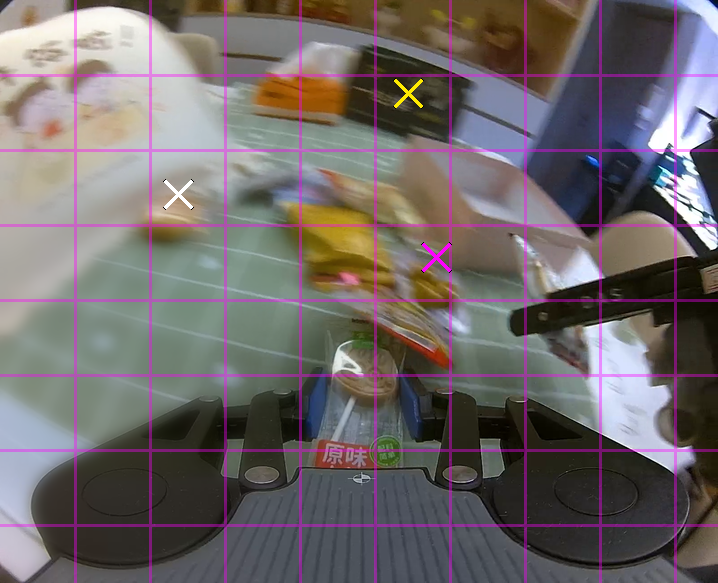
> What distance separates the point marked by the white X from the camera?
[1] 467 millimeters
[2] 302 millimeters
2
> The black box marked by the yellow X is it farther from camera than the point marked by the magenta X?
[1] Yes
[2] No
1
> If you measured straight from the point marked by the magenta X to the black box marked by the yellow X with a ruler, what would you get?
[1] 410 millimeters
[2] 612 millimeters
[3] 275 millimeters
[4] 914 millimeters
1
